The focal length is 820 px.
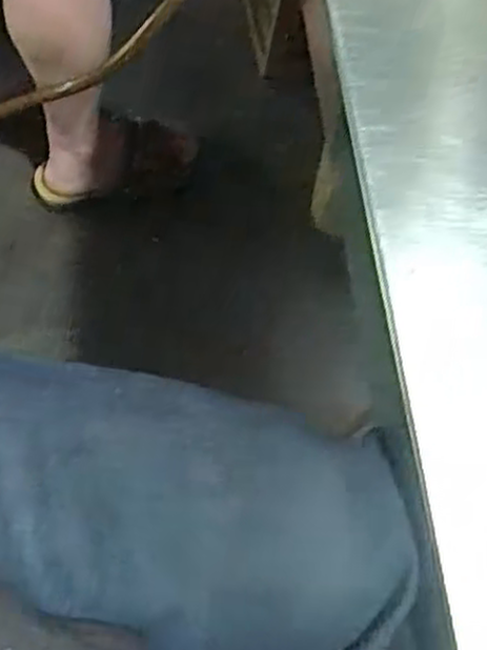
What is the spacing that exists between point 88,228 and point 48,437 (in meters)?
0.94

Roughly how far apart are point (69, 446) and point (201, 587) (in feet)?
0.25

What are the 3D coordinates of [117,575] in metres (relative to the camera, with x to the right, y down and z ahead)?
(-0.050, 0.097, 0.327)

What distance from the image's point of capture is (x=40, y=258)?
1.25 meters

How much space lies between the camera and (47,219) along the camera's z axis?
1.23 meters

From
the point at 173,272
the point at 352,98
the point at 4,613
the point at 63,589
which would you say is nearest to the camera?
the point at 4,613

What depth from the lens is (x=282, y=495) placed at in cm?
34.5

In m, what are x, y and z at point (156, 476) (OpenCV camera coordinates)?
(-0.036, 0.061, 0.338)

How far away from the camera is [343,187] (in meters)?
1.24

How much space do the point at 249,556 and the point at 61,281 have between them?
38.41 inches

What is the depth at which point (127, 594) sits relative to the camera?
1.070 feet

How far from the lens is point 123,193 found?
4.112ft

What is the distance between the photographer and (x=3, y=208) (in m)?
1.22

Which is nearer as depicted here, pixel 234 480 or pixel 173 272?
pixel 234 480

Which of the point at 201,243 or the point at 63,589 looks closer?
the point at 63,589

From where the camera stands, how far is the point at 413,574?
34.5 centimetres

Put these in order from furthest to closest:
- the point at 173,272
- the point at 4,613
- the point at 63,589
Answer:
the point at 173,272 → the point at 63,589 → the point at 4,613

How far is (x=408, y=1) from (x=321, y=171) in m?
0.72

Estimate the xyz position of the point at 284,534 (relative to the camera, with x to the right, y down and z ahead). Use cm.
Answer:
(1.5, 8.2, 34.0)

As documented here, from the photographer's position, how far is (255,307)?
4.254 feet

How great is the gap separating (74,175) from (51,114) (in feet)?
0.34

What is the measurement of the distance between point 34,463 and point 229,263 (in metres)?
0.97

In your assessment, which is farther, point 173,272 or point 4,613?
point 173,272
